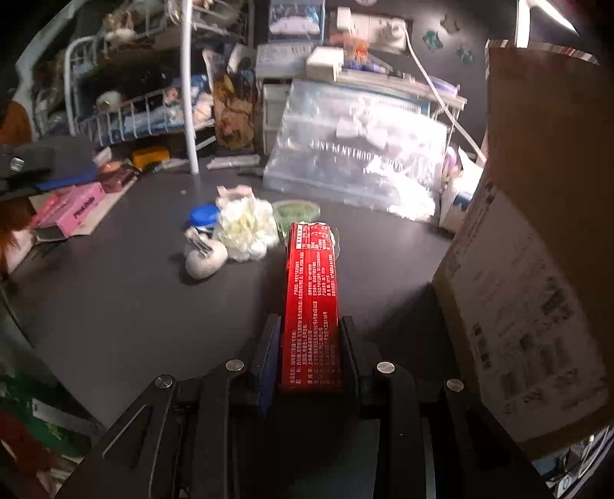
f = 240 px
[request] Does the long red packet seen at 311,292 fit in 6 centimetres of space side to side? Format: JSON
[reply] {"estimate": true}
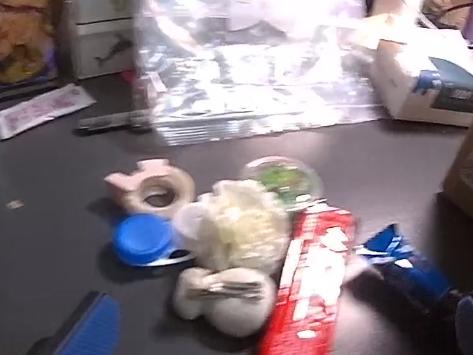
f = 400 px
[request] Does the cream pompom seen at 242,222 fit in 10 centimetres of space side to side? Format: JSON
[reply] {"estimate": true}
